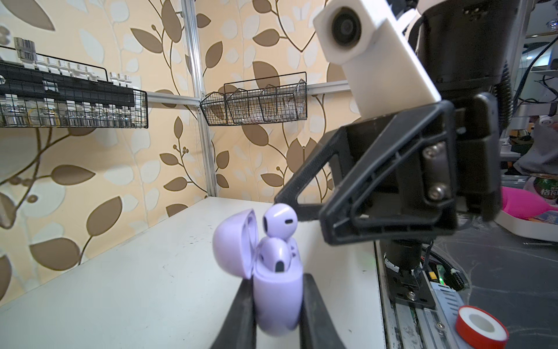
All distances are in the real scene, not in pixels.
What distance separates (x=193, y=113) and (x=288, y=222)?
890 mm

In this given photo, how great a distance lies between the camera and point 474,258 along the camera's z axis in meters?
0.43

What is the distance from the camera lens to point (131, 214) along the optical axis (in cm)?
63.3

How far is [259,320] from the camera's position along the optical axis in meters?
0.07

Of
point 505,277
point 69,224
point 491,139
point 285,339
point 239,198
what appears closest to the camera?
point 491,139

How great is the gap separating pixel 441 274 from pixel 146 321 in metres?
0.56

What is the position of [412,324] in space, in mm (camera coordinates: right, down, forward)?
(210, 220, 304)

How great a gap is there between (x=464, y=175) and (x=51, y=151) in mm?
744

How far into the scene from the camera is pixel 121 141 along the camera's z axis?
600 millimetres

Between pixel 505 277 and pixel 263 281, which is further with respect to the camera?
pixel 505 277

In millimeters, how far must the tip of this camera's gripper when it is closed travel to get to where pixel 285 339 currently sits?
270

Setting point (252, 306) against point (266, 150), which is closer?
point (252, 306)

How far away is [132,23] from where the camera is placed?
0.62m

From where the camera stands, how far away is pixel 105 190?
0.57m

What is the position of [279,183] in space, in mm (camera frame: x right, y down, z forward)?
(6, 38, 837)

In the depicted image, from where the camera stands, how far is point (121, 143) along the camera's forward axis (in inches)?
23.63

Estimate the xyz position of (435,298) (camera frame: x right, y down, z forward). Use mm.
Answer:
(277, 205, 342)

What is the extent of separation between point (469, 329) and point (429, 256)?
0.18 metres

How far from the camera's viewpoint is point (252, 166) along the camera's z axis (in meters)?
0.87

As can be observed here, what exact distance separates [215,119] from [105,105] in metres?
0.44

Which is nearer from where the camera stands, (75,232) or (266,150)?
(75,232)

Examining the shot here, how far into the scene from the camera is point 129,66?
2.013ft

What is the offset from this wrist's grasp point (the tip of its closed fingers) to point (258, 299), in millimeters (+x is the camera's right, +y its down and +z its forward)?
(-8, -7, -22)

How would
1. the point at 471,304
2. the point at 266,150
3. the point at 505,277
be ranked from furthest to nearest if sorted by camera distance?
the point at 266,150 → the point at 505,277 → the point at 471,304

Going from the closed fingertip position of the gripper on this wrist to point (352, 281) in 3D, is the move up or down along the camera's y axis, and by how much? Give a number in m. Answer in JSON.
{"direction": "down", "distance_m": 0.154}

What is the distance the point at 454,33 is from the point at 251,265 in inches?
8.29

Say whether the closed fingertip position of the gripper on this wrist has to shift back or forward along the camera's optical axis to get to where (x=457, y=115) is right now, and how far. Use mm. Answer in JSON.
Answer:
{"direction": "forward", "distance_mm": 25}
